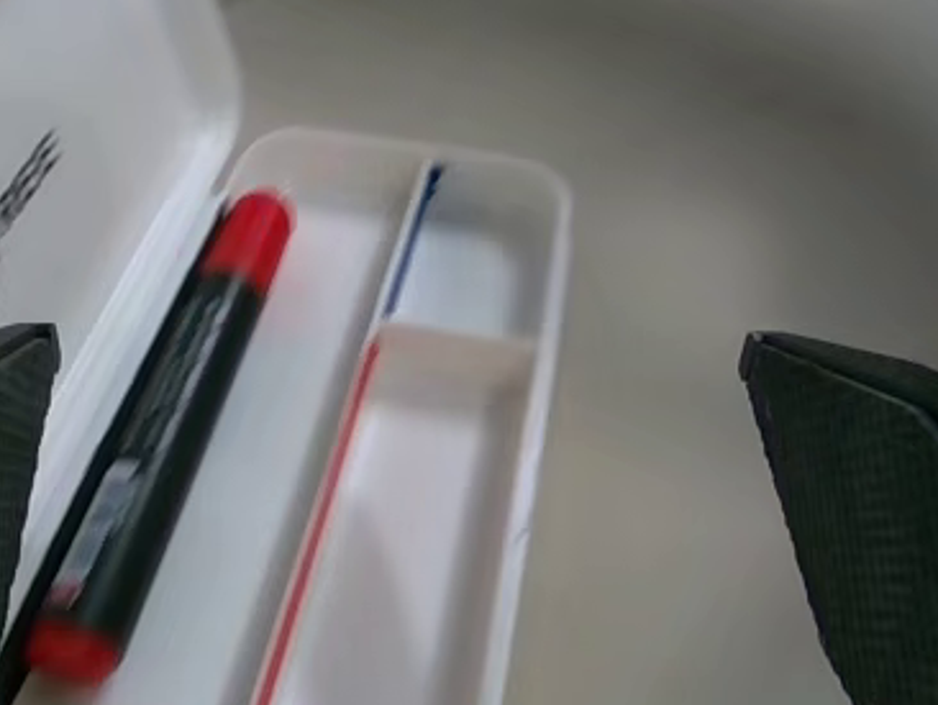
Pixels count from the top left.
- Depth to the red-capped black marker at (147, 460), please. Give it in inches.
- 7.7in, roughly.
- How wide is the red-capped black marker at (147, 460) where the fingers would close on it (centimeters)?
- 1.8cm
